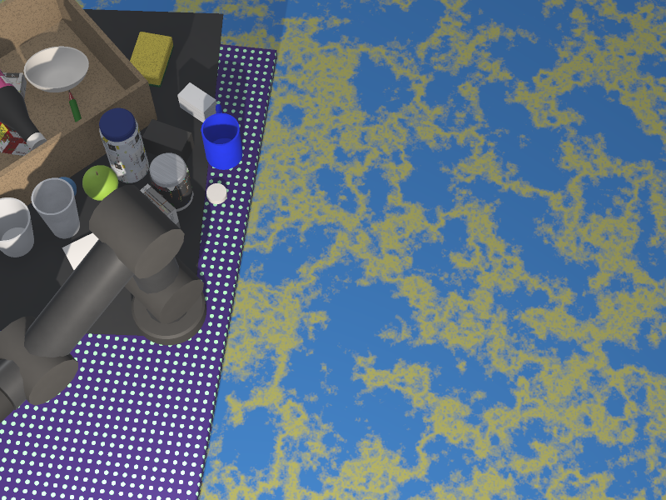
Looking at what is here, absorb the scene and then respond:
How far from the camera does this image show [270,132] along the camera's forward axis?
2.890 meters

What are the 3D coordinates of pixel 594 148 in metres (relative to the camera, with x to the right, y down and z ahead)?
(0.638, -0.246, 2.868)

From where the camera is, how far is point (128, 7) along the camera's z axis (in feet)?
10.029

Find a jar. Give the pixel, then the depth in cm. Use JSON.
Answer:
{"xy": [171, 180], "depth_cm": 194.5}

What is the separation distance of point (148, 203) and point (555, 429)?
49.45 inches

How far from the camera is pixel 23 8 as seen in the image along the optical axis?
6.936 ft

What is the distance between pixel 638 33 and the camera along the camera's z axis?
301.8 cm

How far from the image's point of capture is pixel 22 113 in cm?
198.7

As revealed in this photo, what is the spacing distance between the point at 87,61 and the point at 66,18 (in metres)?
0.115

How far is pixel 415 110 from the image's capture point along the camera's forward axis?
9.569 ft

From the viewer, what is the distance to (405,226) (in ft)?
9.105

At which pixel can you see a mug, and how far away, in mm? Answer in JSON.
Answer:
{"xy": [221, 140], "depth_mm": 2090}

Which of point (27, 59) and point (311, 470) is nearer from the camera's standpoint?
point (27, 59)

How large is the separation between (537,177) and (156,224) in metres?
1.421

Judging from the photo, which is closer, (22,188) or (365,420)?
(22,188)

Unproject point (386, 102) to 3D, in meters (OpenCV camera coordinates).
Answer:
(0.134, -0.368, 2.928)

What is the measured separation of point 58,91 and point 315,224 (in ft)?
2.786

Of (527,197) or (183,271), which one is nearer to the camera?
(183,271)

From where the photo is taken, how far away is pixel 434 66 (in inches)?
117.11
